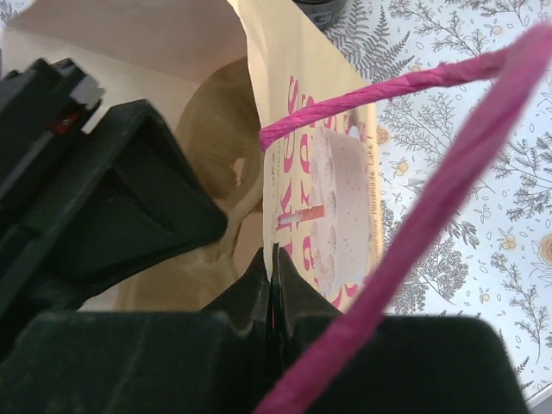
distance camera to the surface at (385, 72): 384 mm.
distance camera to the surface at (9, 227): 86 mm.
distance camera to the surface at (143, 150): 124 mm.
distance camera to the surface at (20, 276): 84 mm.
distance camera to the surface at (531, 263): 374 mm.
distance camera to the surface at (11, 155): 86 mm.
